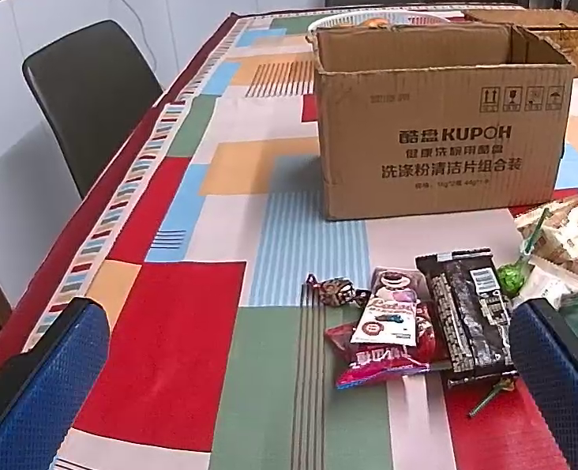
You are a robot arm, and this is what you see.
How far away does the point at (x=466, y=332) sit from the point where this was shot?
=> 30.2cm
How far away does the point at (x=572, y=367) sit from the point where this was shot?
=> 8.0cm
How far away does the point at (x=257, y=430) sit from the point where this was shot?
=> 29.6cm
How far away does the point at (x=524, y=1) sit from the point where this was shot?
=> 218.8cm
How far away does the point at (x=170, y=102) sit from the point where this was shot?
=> 79.7cm
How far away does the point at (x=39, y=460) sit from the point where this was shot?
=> 7.7cm
